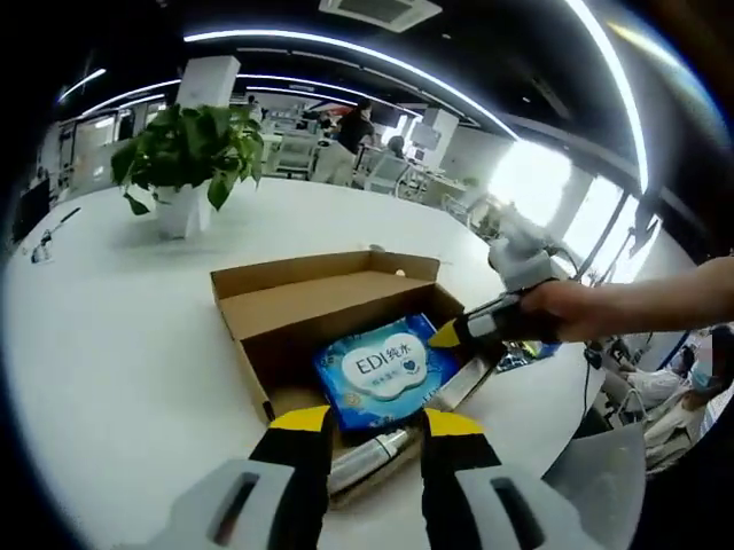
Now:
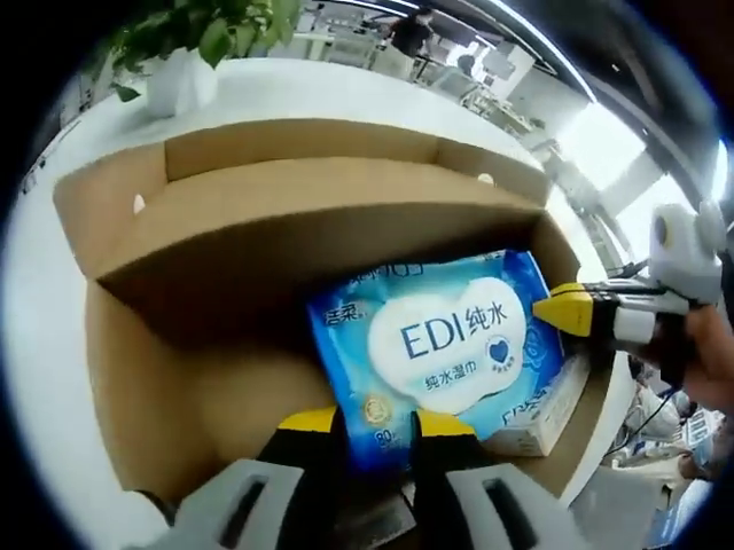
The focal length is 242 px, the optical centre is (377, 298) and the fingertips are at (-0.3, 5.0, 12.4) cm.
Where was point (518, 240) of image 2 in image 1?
[422, 302]
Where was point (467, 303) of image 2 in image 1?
[386, 346]
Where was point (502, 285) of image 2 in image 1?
[406, 335]
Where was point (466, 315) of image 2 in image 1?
[386, 352]
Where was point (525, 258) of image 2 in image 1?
[419, 317]
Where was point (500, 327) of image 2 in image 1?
[408, 354]
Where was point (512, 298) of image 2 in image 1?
[413, 340]
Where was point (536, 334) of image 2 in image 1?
[434, 354]
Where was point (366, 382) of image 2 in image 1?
[343, 387]
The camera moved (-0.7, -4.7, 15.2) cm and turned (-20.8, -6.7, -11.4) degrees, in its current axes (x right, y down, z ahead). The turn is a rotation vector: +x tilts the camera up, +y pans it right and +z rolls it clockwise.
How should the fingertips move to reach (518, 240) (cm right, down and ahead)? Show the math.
Same point in image 1: (422, 302)
Lens distortion: too large to triangulate
Estimated depth ≈ 19.1 cm
Right of the camera ≈ 13.0 cm
Down from the camera ≈ -5.4 cm
Offset = (right, down, depth) − fingertips = (13.0, -5.4, 19.1) − (-0.3, 5.0, 12.4) = (13.3, -10.4, 6.7) cm
Would the fingertips close on that exact spot? no
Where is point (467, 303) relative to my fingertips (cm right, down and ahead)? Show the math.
Same point in image 1: (386, 346)
Lens distortion: too large to triangulate
Estimated depth ≈ 13.7 cm
Right of the camera ≈ 5.3 cm
Down from the camera ≈ 0.3 cm
Offset = (right, down, depth) − fingertips = (5.3, 0.3, 13.7) − (-0.3, 5.0, 12.4) = (5.6, -4.7, 1.3) cm
Would the fingertips close on that exact spot? no
